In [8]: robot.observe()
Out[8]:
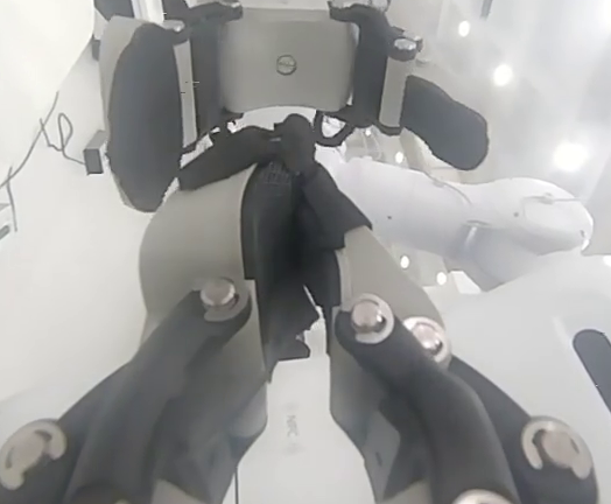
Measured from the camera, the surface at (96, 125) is 8.4 ft away.
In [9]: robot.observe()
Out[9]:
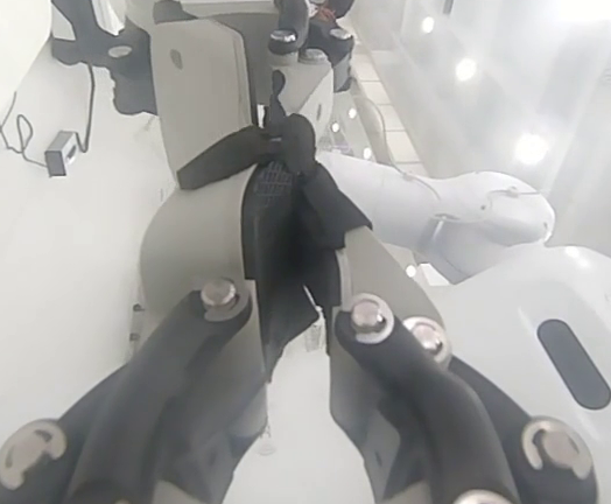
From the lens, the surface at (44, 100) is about 7.6 ft away.
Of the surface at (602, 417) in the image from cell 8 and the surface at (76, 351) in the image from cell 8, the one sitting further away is the surface at (76, 351) in the image from cell 8.
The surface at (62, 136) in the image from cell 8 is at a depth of 7.1 ft.
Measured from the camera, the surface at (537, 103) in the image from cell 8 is 16.9 ft away.
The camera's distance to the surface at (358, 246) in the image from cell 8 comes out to 0.4 ft.
